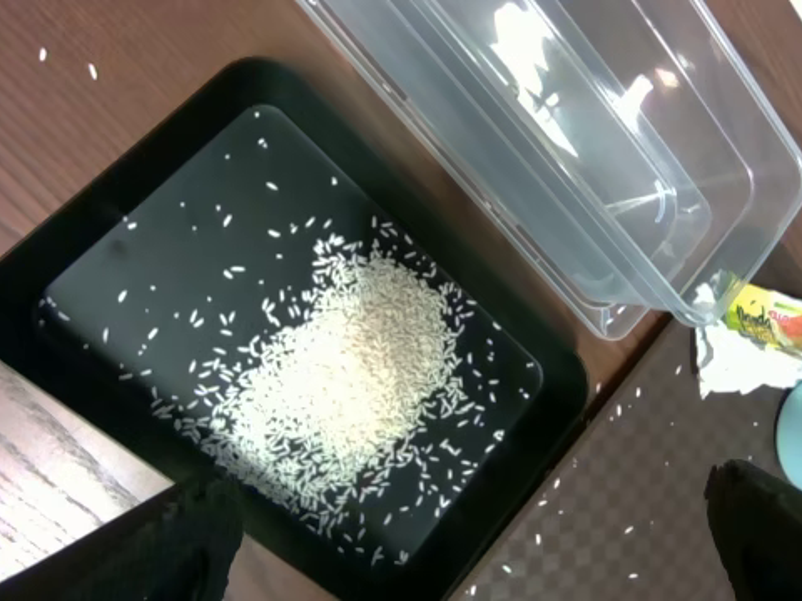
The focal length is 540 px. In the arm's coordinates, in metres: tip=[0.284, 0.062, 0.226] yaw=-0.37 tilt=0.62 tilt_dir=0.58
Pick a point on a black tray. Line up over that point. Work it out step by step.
Black tray: pixel (82, 259)
Where the gripper would land: (311, 371)
Error right in the picture ≈ -0.113 m
Error up in the picture ≈ 0.058 m
Picture right, in the arm's axes = (cos(yaw), sin(yaw)) = (cos(-0.37), sin(-0.37)) = (0.932, -0.362)
Picture up, in the arm's axes = (-sin(yaw), cos(yaw)) = (0.362, 0.932)
Move = error right * picture right + error up * picture up = -0.113 * (0.932, -0.362) + 0.058 * (0.362, 0.932) = (-0.084, 0.095) m
Goal = tip + move = (0.284, 0.062) + (-0.084, 0.095) = (0.200, 0.157) m
Distance to move = sqrt((-0.084)^2 + 0.095^2) = 0.127 m
Lined up before moving (within 0.02 m)? 0.127 >= 0.02, so no
